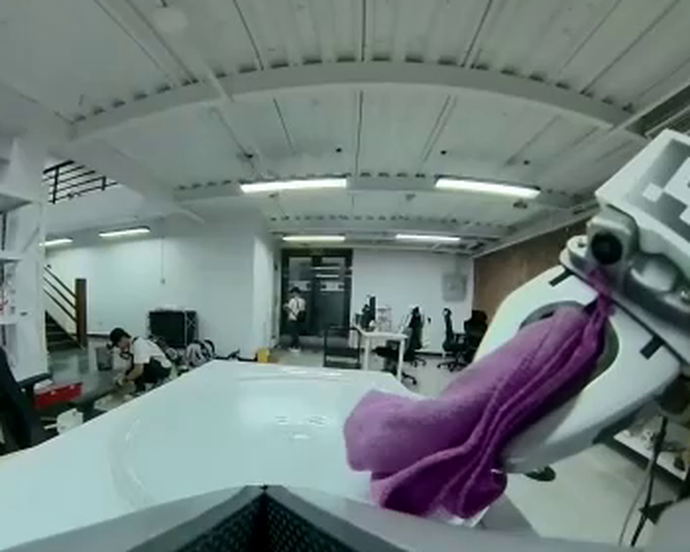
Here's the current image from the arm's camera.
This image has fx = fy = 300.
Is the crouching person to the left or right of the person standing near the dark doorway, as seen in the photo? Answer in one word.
Left

How far from the camera would you say the surface at x=474, y=507 is? Roughly is fine.
10 centimetres

Guess how far the cloth seen at x=464, y=421 is from the lens. Roughly is fine.
12 centimetres

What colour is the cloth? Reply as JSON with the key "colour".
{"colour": "purple"}

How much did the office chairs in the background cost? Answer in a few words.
Can't tell from the photo.

